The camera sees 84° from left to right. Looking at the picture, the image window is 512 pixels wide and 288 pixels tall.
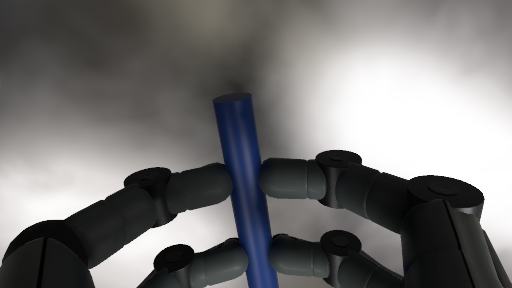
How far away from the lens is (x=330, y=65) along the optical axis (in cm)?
15.4

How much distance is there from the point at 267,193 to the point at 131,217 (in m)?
0.05

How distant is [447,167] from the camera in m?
0.18

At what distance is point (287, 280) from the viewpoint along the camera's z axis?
8.25 inches

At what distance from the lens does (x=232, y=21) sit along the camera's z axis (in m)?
0.14

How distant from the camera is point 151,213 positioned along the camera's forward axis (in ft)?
0.30

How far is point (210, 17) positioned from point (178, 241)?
14.1 centimetres

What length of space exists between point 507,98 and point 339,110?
9.7 cm

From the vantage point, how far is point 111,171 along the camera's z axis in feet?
0.56

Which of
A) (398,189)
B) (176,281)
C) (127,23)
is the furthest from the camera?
(127,23)

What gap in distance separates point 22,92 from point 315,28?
0.16 m

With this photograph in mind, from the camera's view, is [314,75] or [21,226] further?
[21,226]

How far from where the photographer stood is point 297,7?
14.3cm

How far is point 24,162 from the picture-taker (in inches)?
6.59

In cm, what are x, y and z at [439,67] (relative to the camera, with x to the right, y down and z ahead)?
(10.0, -4.2, 15.7)

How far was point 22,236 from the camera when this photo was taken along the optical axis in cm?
7.1

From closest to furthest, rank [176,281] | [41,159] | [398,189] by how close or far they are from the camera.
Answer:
1. [398,189]
2. [176,281]
3. [41,159]

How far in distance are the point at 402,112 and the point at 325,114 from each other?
4.5 centimetres

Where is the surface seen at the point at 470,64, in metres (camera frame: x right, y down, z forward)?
(0.117, -0.043, 0.157)

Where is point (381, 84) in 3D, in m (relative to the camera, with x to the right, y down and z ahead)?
(0.070, -0.033, 0.159)

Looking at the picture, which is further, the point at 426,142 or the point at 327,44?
the point at 426,142

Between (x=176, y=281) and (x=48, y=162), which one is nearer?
(x=176, y=281)

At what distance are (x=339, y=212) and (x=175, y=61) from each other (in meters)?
0.14
